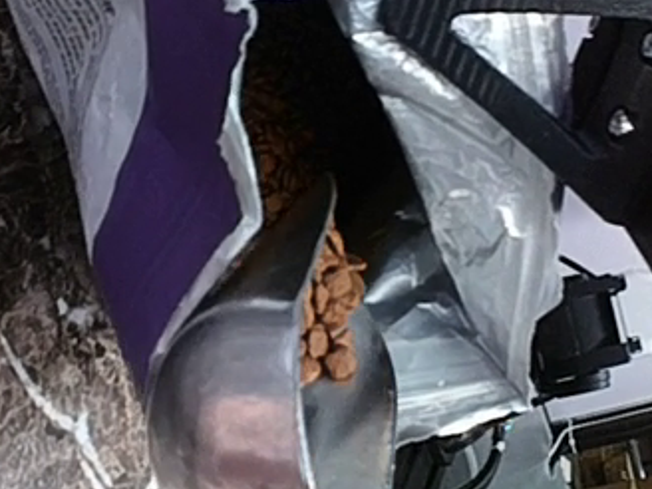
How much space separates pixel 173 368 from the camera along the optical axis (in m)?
0.108

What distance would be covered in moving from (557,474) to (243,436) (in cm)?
77.1

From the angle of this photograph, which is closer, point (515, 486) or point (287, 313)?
point (287, 313)

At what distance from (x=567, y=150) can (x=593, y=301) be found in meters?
0.337

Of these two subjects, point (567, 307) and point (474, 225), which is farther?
point (567, 307)

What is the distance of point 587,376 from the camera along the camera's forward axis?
0.467m

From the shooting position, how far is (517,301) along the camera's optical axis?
205mm

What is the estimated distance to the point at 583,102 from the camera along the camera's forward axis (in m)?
0.171

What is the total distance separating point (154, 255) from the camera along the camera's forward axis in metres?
0.130

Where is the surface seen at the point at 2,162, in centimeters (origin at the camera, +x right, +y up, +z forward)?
(-11.9, 2.9, 23.1)

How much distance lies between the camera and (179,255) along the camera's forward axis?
0.409 ft

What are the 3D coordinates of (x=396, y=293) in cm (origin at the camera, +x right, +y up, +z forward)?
(2.4, -1.7, 23.1)

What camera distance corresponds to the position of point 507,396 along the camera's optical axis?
0.702ft

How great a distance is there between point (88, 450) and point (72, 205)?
0.095 metres

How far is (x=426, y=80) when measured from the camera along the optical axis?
0.555 ft

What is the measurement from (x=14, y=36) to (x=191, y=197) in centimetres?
17.6

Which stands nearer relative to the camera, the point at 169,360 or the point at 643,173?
the point at 169,360

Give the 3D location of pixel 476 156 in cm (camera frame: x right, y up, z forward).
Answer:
(4.2, 2.4, 18.6)

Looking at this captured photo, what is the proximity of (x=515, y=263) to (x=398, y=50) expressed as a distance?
7.6cm

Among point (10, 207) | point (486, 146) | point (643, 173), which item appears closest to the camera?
point (643, 173)

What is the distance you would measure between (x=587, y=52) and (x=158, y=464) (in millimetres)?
146

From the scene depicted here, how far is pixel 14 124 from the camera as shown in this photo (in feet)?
0.788

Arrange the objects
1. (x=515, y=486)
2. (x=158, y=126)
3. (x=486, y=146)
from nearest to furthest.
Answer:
(x=158, y=126), (x=486, y=146), (x=515, y=486)
